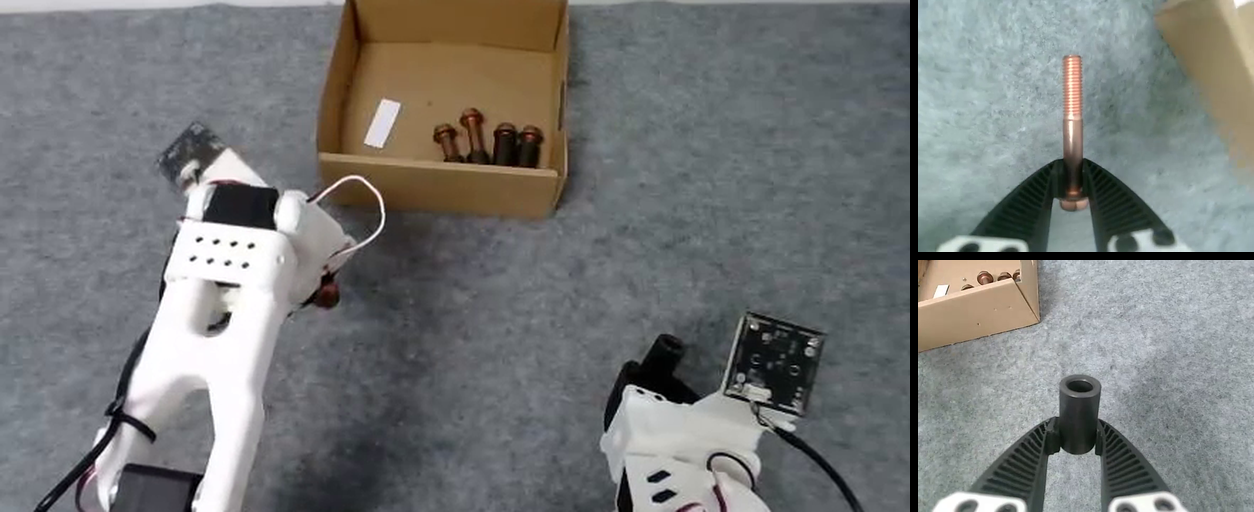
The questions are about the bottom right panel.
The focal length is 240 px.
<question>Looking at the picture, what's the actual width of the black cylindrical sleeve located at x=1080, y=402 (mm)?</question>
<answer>19 millimetres</answer>
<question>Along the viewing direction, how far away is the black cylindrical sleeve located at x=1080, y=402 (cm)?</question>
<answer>10.8 centimetres</answer>
